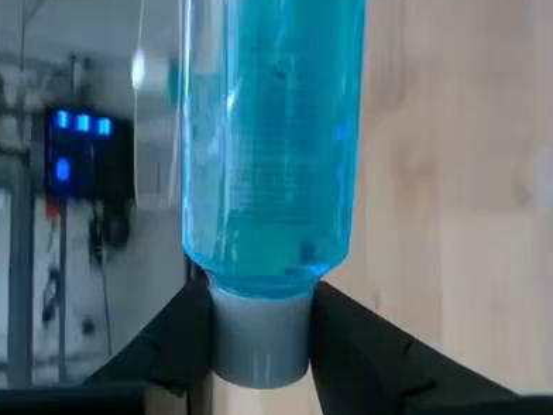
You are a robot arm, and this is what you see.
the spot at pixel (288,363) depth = 9cm
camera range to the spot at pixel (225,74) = 8cm
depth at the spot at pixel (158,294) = 215cm
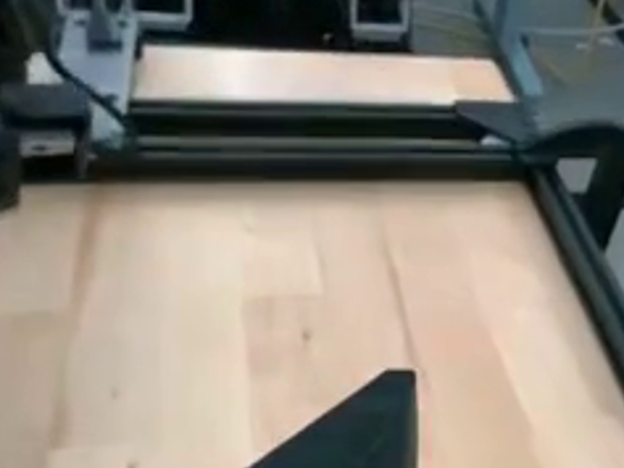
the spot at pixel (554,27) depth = 279cm
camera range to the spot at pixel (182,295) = 51cm
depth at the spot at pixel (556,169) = 61cm
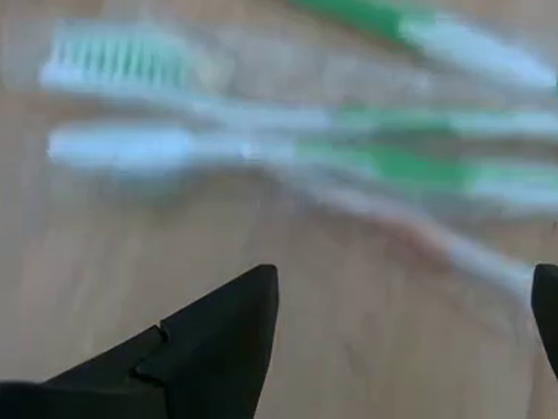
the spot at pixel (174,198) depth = 13cm
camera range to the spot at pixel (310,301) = 13cm
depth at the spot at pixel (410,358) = 13cm
